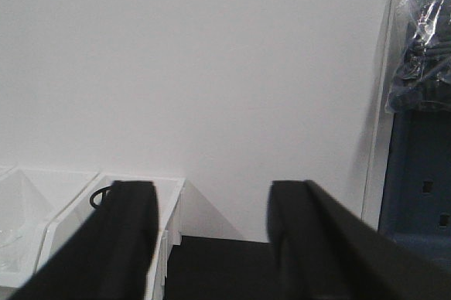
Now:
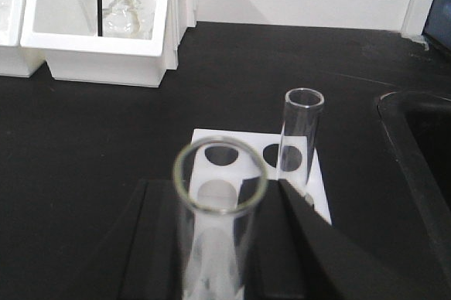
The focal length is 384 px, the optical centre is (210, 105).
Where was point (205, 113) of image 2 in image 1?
out of view
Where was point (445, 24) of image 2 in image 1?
hidden
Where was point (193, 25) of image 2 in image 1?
[179, 243]
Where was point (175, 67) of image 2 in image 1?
[161, 299]
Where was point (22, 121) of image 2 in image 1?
out of view
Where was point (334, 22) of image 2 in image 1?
hidden
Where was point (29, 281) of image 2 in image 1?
out of view
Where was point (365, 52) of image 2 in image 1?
hidden
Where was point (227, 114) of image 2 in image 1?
out of view
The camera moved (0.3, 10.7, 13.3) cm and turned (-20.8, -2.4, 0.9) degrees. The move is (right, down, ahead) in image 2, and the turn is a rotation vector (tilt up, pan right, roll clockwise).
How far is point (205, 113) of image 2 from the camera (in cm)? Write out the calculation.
Match in image 1: out of view, so can't triangulate
Estimated depth ≈ 40.2 cm
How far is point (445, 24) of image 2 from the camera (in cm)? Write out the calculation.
Match in image 1: hidden, so can't triangulate
Estimated depth ≈ 51.0 cm
